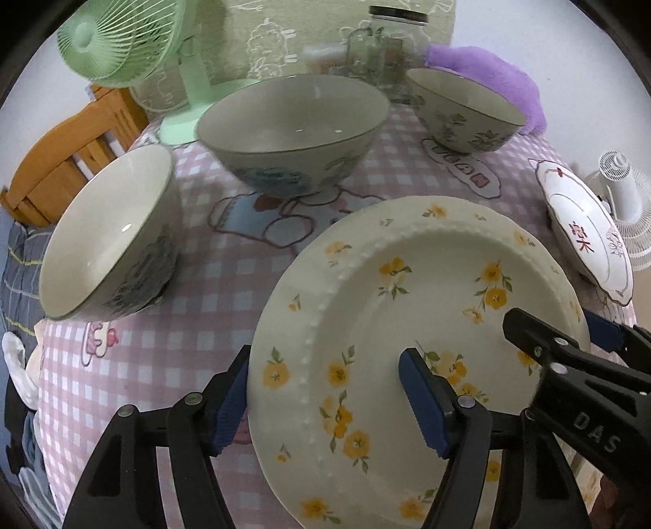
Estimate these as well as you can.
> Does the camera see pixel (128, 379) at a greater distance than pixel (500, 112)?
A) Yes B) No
B)
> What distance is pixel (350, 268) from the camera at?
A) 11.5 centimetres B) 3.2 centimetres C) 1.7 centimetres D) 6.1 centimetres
A)
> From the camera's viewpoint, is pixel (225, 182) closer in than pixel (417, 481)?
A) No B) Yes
A)
